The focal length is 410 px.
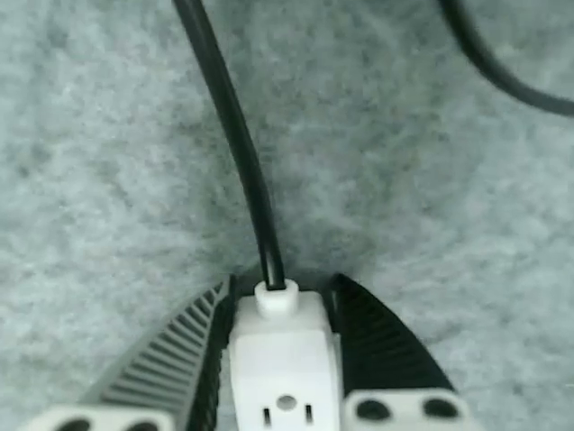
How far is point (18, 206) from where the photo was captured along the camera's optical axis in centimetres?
10.5

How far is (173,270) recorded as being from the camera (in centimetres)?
11.6

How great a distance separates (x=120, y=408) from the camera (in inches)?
2.99

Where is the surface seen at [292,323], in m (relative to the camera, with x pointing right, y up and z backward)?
(0.001, -0.028, -0.105)

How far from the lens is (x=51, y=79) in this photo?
0.090 metres

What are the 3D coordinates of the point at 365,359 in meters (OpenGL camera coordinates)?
(0.017, -0.031, -0.087)

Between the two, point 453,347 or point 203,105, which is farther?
point 453,347

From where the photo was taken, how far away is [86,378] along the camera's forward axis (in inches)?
5.56

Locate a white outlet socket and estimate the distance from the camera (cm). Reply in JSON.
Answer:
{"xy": [287, 361], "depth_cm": 10.2}

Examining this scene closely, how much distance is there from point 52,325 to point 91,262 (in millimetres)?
29

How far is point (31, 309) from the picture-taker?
12.3 cm

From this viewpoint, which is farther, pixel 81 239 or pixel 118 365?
pixel 81 239

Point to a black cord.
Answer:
(237,134)

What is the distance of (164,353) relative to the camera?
0.091 meters

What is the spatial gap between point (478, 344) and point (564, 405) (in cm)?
4.9

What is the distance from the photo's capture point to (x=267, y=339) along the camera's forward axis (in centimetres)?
10.4

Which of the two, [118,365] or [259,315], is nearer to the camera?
[118,365]

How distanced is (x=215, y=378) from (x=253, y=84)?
0.222 feet

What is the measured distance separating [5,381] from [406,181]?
151 millimetres
